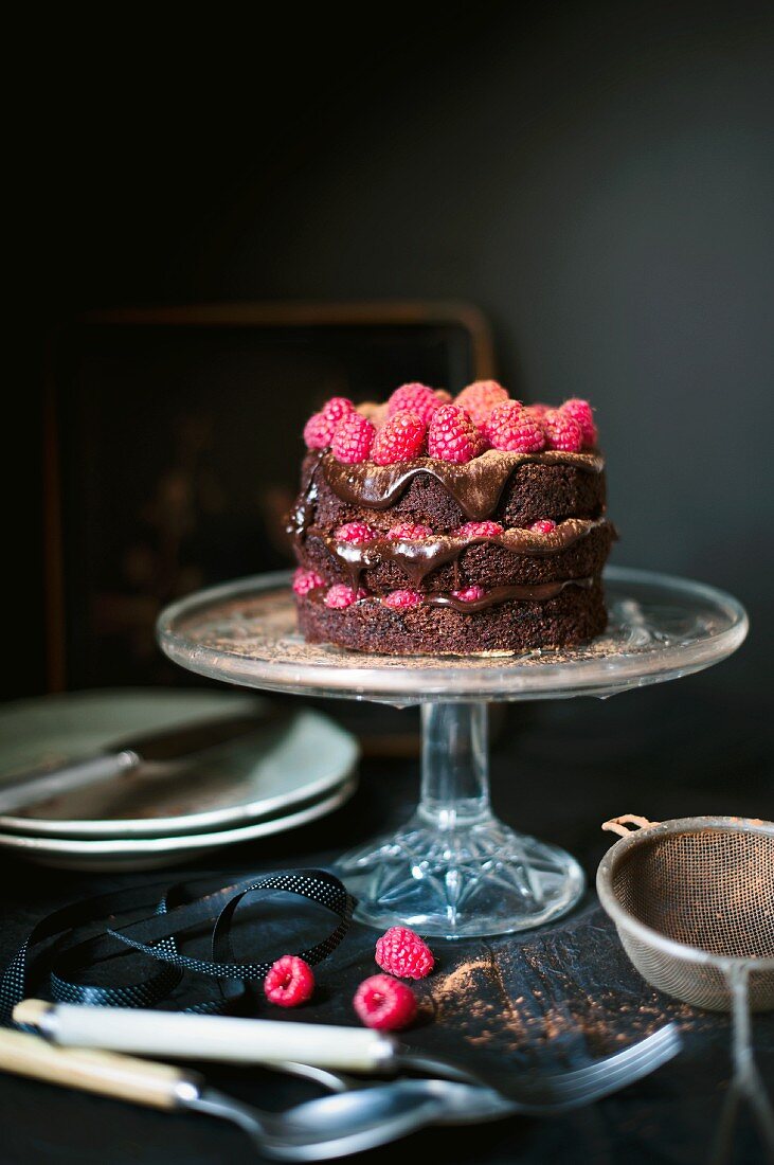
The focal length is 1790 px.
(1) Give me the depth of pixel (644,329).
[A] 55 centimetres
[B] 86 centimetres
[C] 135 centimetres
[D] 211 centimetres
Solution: [B]
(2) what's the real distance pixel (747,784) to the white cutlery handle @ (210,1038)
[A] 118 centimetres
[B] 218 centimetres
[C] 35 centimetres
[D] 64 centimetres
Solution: [C]
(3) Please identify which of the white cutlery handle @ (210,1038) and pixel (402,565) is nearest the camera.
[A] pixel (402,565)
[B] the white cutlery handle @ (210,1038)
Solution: [B]
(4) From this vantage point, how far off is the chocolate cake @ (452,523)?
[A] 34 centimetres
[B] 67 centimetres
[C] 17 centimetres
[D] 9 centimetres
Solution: [B]
